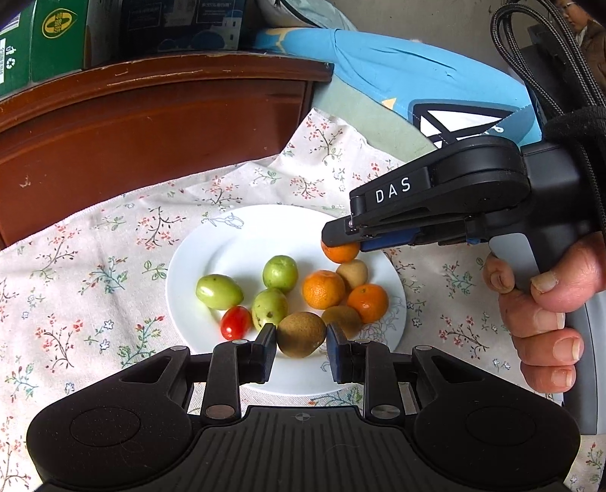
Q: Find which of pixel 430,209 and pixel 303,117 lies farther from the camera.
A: Pixel 303,117
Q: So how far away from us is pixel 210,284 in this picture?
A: Roughly 19.5 centimeters
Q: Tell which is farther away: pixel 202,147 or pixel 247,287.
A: Pixel 202,147
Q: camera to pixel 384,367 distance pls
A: Roughly 8.3 centimeters
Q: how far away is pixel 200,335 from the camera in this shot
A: Roughly 18.3 centimeters
